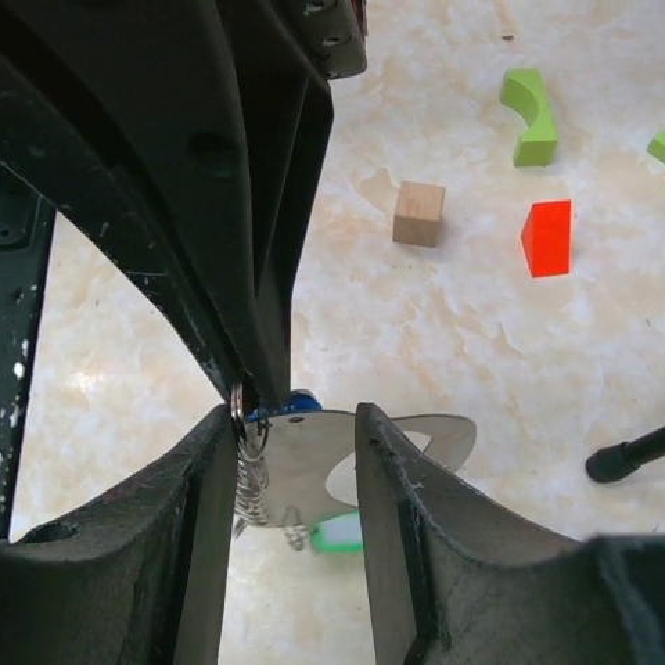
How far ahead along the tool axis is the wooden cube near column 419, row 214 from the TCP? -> 9.2 in or so.
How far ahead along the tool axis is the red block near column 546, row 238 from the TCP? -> 8.7 in or so.
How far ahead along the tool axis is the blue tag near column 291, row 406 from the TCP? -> 0.3 in or so.
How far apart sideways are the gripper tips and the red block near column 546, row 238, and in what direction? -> Something like 6.2 in to the right.
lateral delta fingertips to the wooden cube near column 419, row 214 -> Should be 2.9 in to the right.
